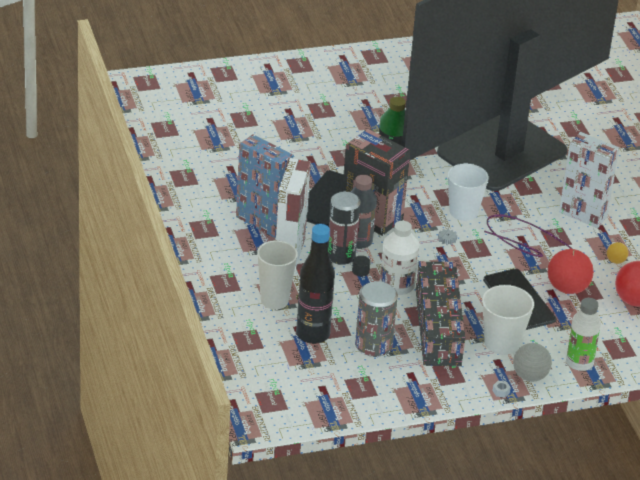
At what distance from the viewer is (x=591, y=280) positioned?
420.3 cm

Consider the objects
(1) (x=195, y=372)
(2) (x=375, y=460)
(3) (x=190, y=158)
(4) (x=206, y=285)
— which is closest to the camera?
(1) (x=195, y=372)

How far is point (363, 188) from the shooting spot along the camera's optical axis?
4217mm

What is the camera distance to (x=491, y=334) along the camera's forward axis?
4059 mm

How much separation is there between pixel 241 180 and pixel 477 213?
0.454 m

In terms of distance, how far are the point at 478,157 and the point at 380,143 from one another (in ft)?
1.024

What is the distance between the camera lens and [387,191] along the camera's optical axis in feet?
13.970

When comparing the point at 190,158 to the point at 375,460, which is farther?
the point at 375,460

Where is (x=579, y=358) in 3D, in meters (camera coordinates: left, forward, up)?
(-0.449, 4.047, -0.205)

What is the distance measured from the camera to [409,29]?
6.530 m

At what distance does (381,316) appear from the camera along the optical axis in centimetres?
399.7

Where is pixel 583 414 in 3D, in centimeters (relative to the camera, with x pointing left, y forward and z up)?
(-60.1, 533.8, -39.8)

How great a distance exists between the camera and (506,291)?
408.6 centimetres

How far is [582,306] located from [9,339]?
184.8 cm

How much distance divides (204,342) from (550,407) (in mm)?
610

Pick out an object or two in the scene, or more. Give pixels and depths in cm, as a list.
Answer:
- ball (532, 362): 399.0 cm
- box (383, 174): 424.0 cm

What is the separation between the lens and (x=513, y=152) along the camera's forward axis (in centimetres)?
451.6

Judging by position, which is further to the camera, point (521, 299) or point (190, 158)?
point (190, 158)
